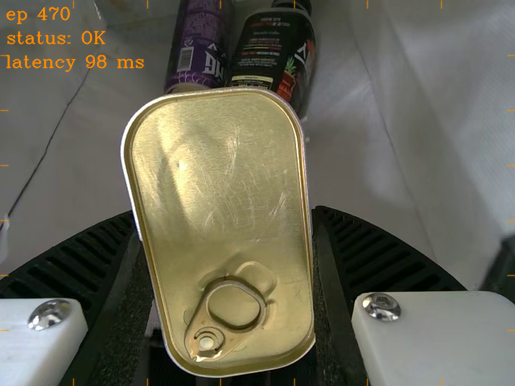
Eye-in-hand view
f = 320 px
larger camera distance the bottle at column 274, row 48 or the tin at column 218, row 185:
bottle
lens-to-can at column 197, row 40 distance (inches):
11
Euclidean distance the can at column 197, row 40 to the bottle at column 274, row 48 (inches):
3
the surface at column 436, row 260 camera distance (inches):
9
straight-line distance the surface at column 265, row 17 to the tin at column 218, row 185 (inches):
9
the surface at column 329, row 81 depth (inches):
12
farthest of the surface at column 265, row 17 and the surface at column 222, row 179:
surface at column 265, row 17
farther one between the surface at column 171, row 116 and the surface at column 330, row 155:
surface at column 330, row 155
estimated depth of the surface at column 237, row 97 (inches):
4
